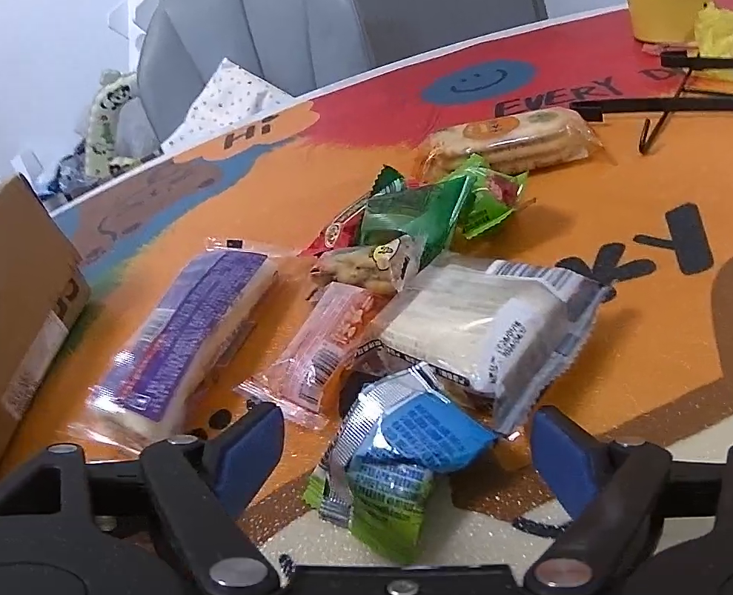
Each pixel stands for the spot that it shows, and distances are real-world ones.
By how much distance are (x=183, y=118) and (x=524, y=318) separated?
3.316 ft

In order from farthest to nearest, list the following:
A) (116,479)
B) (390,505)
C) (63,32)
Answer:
(63,32) > (390,505) > (116,479)

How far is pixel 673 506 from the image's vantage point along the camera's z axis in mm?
80

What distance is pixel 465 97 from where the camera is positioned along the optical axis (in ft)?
1.325

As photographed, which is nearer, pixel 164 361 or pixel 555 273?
pixel 555 273

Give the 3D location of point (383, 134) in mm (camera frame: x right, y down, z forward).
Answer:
(12, -119, 395)

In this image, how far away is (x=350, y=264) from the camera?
23.4 cm

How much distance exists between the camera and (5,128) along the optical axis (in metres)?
1.837

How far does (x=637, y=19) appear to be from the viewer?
38.5 cm

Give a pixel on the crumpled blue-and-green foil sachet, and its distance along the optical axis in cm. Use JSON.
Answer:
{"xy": [402, 460], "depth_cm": 15.2}

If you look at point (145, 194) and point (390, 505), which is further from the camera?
point (145, 194)

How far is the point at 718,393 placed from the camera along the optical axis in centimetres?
15.4

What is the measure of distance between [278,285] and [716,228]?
216 millimetres

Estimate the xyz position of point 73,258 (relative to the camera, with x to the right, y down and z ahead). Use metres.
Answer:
(-0.191, -0.024, 0.323)

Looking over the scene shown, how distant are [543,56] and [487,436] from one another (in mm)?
385

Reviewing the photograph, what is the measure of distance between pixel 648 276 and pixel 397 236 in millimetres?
106

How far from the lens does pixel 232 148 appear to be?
491 millimetres

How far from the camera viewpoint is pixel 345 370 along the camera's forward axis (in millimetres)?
210
